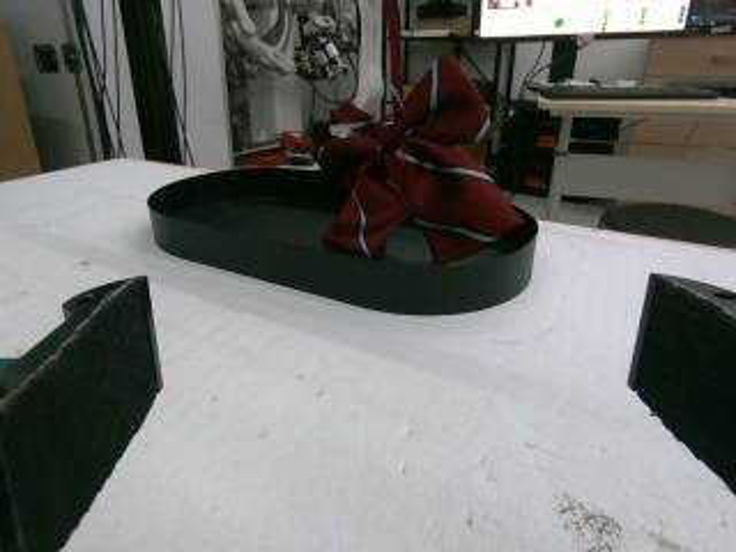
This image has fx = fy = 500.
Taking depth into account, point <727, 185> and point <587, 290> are 1.81 metres apart.
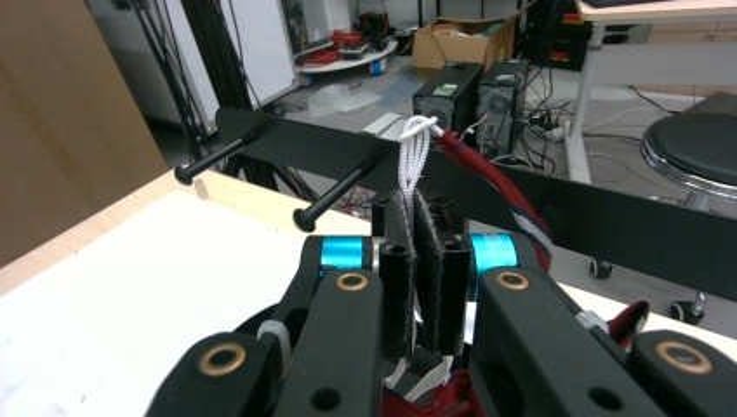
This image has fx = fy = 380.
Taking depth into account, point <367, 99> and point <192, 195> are 1.95 metres apart.
